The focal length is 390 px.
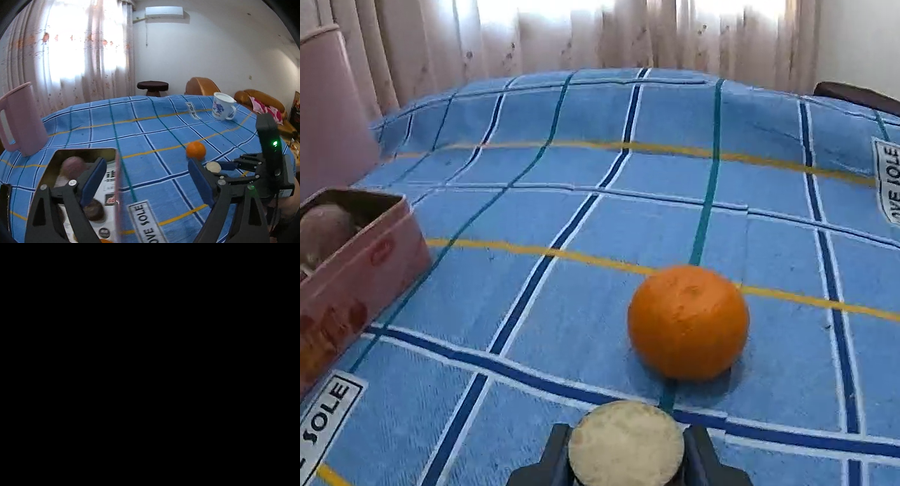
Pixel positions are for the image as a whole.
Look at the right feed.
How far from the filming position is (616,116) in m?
0.356

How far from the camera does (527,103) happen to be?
1.310 feet

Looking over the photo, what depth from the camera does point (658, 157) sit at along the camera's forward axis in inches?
12.69

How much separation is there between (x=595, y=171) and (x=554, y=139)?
0.279 ft

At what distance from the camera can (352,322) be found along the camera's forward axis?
0.185 meters

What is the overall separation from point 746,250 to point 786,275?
0.094 feet

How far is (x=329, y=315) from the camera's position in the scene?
0.171m

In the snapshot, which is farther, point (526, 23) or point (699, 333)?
point (526, 23)

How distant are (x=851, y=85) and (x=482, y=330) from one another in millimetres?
2334

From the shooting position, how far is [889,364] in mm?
132

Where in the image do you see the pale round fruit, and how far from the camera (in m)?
[625,449], 0.094 m

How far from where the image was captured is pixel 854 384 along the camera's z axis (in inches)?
5.06

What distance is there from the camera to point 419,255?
0.224 m

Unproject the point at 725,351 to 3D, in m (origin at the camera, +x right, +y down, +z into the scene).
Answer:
(0.046, 0.038, 0.132)

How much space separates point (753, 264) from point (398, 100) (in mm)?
1083

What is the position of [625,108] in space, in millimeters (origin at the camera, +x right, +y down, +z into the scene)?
(22, -129, 355)

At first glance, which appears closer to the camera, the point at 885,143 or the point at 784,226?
the point at 784,226
